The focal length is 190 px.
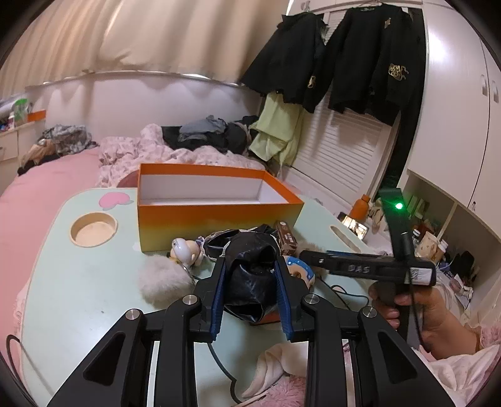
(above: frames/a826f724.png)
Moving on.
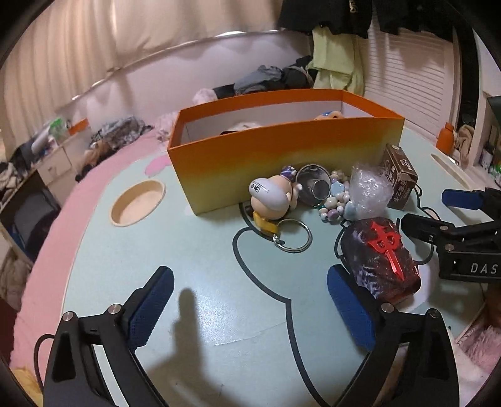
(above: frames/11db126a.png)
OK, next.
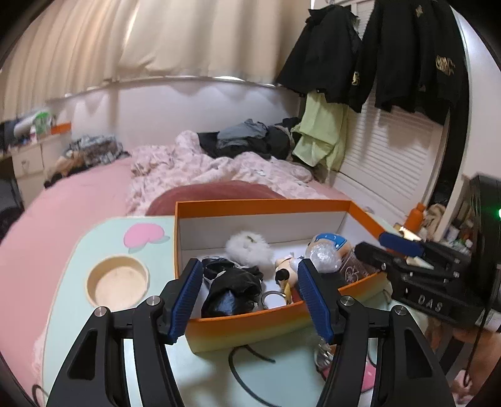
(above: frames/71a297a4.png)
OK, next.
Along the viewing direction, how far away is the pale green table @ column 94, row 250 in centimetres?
That's 18.2 cm.
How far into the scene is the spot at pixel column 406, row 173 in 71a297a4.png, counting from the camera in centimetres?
The depth is 64.9 cm.
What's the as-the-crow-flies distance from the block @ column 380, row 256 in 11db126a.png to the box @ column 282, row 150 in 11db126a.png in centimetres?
10.1 cm or so.
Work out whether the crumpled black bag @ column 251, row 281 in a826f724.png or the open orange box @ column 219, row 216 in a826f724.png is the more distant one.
The open orange box is farther.
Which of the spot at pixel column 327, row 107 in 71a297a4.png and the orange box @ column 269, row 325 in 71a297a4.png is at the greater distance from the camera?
The spot at pixel column 327, row 107 in 71a297a4.png is the farther one.
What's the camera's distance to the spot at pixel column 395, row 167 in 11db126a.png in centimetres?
The spot at pixel column 395, row 167 in 11db126a.png sits about 12.7 cm away.
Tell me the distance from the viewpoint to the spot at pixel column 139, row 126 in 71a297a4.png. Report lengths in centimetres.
Somewhere near 109.2 cm.
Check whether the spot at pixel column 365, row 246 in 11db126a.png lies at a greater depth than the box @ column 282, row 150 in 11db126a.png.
No
